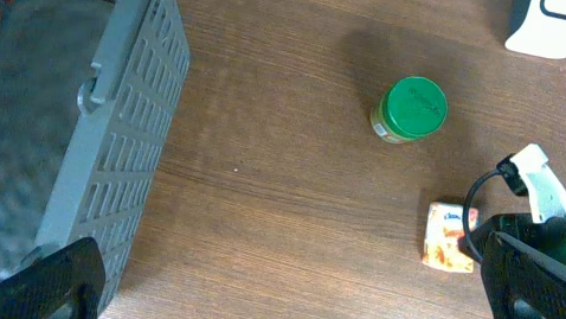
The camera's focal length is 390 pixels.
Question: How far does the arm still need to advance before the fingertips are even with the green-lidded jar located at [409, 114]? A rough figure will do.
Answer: about 31 cm

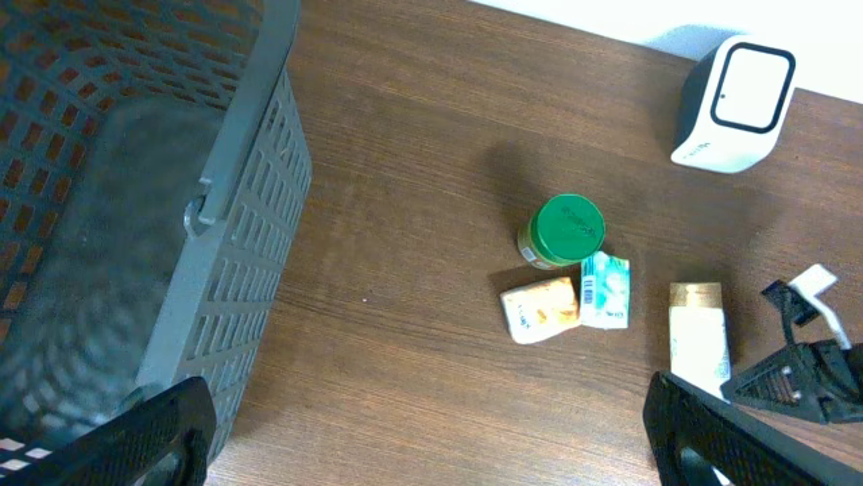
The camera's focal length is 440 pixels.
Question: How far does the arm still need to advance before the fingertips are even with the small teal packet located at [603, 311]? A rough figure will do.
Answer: about 31 cm

